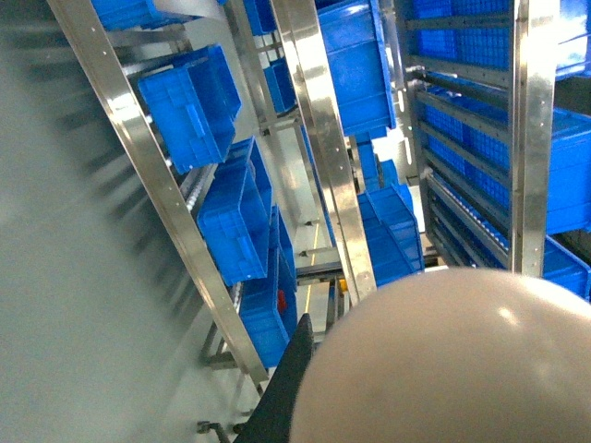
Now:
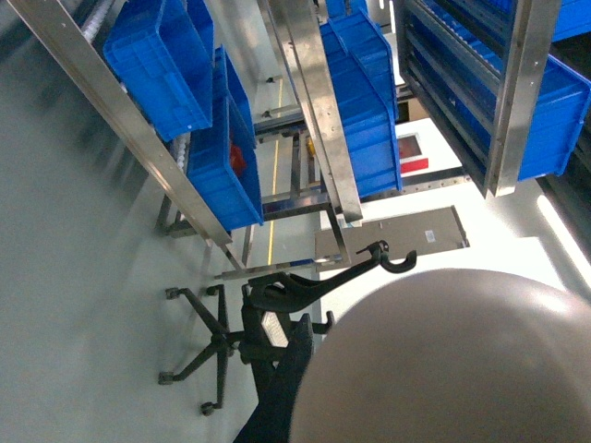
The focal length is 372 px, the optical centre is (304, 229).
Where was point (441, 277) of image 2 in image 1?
on the gripper
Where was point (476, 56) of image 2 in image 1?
[488, 235]
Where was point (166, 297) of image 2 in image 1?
[197, 431]
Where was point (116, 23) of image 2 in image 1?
[206, 197]
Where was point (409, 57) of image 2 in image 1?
[433, 223]
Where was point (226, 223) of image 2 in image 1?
[266, 361]
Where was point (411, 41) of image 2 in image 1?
[434, 210]
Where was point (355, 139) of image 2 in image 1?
hidden
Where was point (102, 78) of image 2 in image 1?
[191, 238]
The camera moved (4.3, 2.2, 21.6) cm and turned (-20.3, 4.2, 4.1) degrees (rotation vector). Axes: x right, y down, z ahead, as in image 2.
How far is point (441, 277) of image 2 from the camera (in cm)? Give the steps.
Same point in image 1: it moves with the camera, so can't triangulate
Depth: about 8.5 cm
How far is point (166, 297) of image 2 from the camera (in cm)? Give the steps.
Same point in image 1: (197, 431)
Lens distortion: small
Without the rotation = (197, 431) rotated by (20.3, -4.2, -4.1) degrees = (190, 292)
Parallax in x = 190 - 166 = 24 px
Pixels from centre = 190 - 304 = -114 px
Depth = (focal length * move right - pixels from centre * move ahead) / parallax = (372 * 4.3 - (-114) * 21.6) / 24 = (1599.6 - (-2462.4)) / 24 = 4062 / 24 = 169.2 cm
